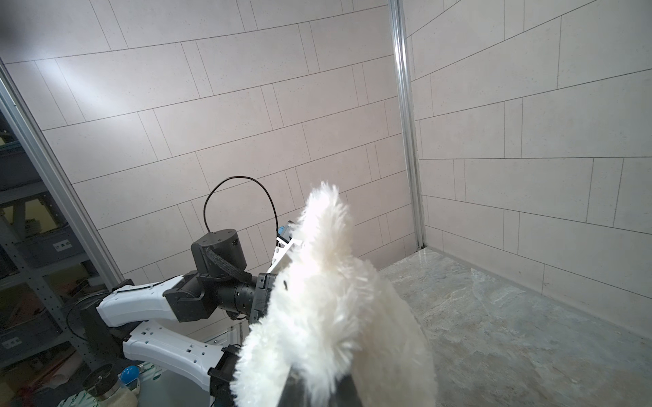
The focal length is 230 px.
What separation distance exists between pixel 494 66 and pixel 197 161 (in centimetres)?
80.6

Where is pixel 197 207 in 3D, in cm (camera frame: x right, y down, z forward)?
(-35.2, -3.5, 69.2)

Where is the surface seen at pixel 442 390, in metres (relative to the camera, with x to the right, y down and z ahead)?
(0.255, 0.317, 0.453)

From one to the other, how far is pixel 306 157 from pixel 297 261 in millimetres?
709

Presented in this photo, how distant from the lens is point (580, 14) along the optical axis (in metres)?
0.412

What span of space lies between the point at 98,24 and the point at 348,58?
66.1cm

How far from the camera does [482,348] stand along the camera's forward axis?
0.505 meters

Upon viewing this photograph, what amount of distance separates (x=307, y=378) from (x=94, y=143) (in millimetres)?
795

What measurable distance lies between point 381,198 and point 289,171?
0.376 m

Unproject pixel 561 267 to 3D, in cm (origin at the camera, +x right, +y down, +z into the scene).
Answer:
(59.6, 10.7, 55.0)

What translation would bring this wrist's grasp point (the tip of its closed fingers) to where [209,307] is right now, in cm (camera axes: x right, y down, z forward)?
(-17.4, 8.7, 28.8)

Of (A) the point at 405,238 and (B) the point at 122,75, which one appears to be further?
(A) the point at 405,238

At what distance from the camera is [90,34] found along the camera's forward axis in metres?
0.547

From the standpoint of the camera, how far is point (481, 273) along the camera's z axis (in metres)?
0.707

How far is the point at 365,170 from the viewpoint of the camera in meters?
0.848

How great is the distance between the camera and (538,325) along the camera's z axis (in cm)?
52.0

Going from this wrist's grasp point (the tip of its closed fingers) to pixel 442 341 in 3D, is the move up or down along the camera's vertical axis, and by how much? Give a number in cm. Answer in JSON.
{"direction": "down", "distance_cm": 22.1}

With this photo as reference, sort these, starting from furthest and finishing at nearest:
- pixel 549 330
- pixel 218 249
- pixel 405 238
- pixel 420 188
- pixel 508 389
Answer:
pixel 405 238 → pixel 420 188 → pixel 549 330 → pixel 508 389 → pixel 218 249

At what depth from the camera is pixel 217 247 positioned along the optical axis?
0.343m

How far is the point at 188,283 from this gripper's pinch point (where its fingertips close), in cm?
36.9

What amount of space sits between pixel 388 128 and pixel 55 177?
3.178 feet

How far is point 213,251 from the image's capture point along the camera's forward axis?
343 millimetres

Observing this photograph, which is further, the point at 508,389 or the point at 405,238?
the point at 405,238

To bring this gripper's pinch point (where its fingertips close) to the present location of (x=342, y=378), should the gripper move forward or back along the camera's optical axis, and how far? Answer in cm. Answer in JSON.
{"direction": "back", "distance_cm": 2.5}

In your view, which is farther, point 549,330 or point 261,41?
point 261,41

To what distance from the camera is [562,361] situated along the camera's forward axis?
443 mm

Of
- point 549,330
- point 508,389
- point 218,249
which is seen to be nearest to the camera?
point 218,249
